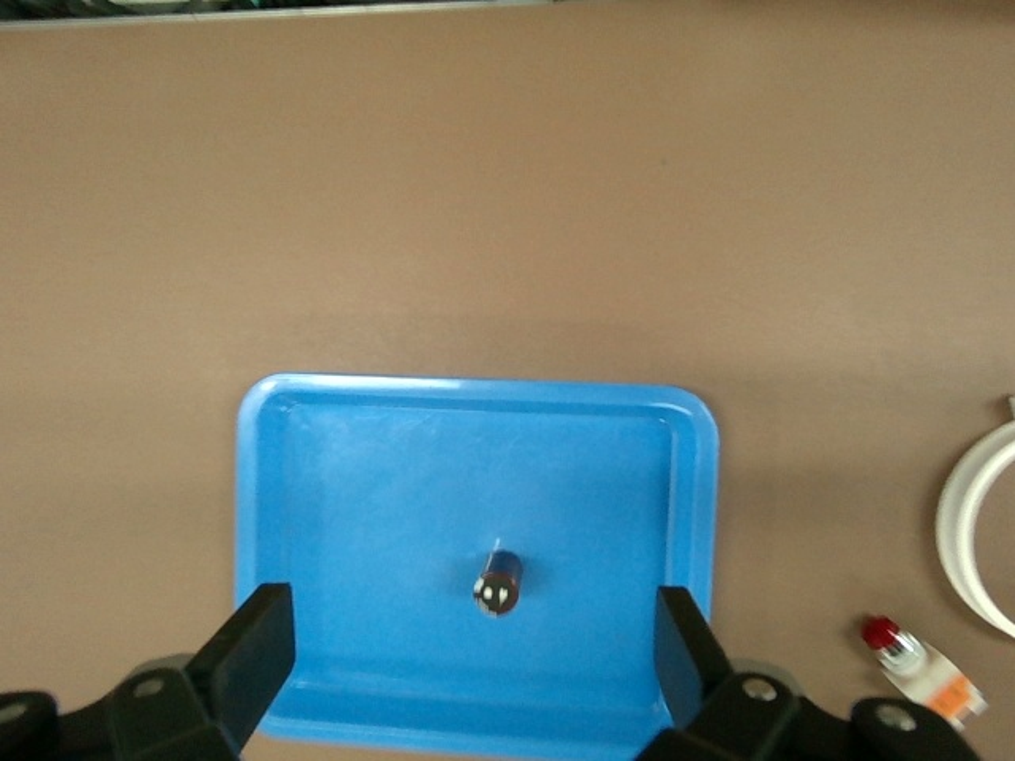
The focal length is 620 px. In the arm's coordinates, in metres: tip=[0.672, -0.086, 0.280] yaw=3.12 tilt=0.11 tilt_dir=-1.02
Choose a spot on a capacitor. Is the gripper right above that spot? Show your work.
Capacitor: pixel (498, 585)
Spot straight below the gripper: (523, 474)
Error right in the picture ~ -0.016 m
Error up in the picture ~ -0.068 m
Picture right, in the arm's axes = (cos(yaw), sin(yaw)) = (cos(3.12), sin(3.12)) = (-1.000, 0.022)
Picture up, in the arm's axes = (-sin(yaw), cos(yaw)) = (-0.022, -1.000)
Move = error right * picture right + error up * picture up = -0.016 * (-1.000, 0.022) + (-0.068) * (-0.022, -1.000) = (0.017, 0.068) m
New position = tip + move = (0.672, -0.086) + (0.017, 0.068) = (0.689, -0.018) m
Distance to move = sqrt(0.017**2 + 0.068**2) = 0.070 m
Lined up (within 0.02 m)? 0.070 >= 0.02, so no
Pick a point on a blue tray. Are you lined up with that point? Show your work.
Blue tray: pixel (383, 487)
Spot straight below the gripper: (523, 474)
Error right in the picture ~ -0.105 m
Error up in the picture ~ -0.009 m
Picture right, in the arm's axes = (cos(yaw), sin(yaw)) = (cos(3.12), sin(3.12)) = (-1.000, 0.022)
Picture up, in the arm's axes = (-sin(yaw), cos(yaw)) = (-0.022, -1.000)
Move = error right * picture right + error up * picture up = -0.105 * (-1.000, 0.022) + (-0.009) * (-0.022, -1.000) = (0.105, 0.007) m
New position = tip + move = (0.672, -0.086) + (0.105, 0.007) = (0.777, -0.079) m
Distance to move = sqrt(0.105**2 + 0.007**2) = 0.105 m
Lined up (within 0.02 m)? 0.105 >= 0.02, so no
